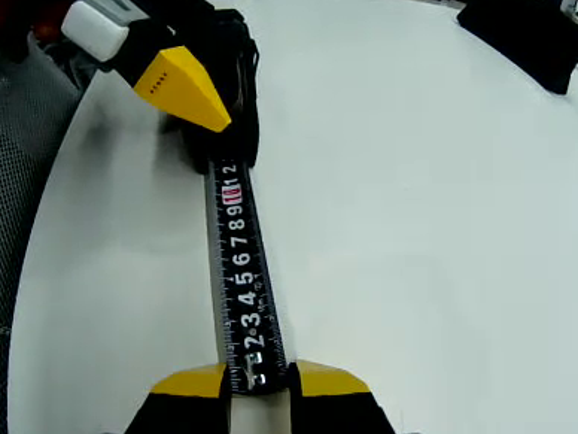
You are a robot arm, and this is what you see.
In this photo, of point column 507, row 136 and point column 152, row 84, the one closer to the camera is point column 152, row 84.
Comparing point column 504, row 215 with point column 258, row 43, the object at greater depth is point column 258, row 43.
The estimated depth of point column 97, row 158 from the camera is 7.7 inches.
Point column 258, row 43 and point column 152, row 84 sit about 8.5 inches from each other.
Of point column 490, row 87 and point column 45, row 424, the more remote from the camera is point column 490, row 87.
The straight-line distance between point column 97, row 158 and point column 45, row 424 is 7.1 inches.
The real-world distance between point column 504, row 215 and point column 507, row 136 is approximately 4.1 inches.
